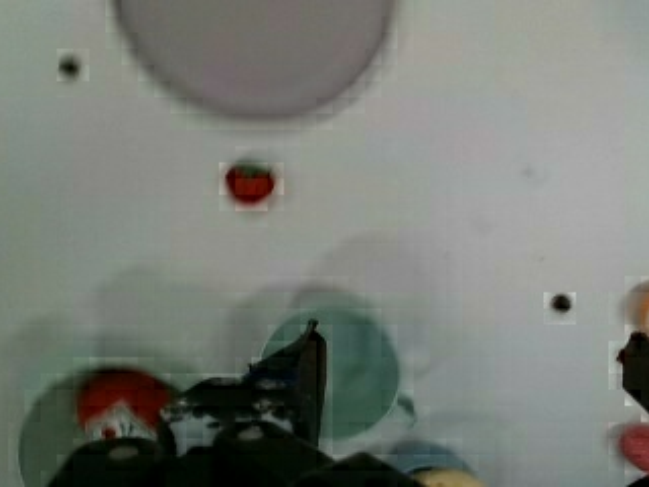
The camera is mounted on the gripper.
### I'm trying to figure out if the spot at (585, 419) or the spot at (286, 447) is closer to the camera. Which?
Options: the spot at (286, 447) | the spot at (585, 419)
the spot at (286, 447)

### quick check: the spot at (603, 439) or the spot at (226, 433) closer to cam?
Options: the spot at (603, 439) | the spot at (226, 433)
the spot at (226, 433)

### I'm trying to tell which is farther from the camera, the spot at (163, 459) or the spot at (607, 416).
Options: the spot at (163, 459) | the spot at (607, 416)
the spot at (607, 416)

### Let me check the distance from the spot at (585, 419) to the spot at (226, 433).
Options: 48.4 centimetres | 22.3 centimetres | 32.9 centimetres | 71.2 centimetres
48.4 centimetres

